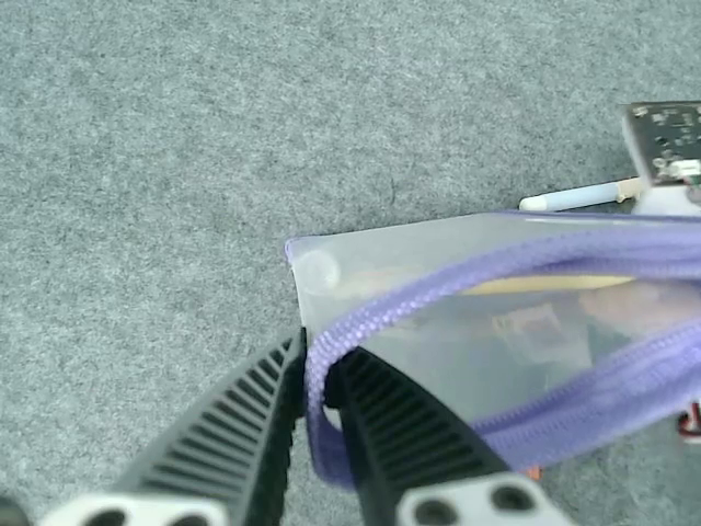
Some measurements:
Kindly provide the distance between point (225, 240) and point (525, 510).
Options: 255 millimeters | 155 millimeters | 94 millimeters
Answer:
255 millimeters
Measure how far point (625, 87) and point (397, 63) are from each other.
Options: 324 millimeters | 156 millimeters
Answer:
156 millimeters
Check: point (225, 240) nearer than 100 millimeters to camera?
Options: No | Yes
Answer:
No
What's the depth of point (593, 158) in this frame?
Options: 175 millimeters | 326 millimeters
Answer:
326 millimeters
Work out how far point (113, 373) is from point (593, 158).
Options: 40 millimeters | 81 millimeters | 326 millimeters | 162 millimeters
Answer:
326 millimeters
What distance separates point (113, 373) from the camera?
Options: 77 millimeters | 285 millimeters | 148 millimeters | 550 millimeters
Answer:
285 millimeters
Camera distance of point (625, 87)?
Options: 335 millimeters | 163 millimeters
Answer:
335 millimeters
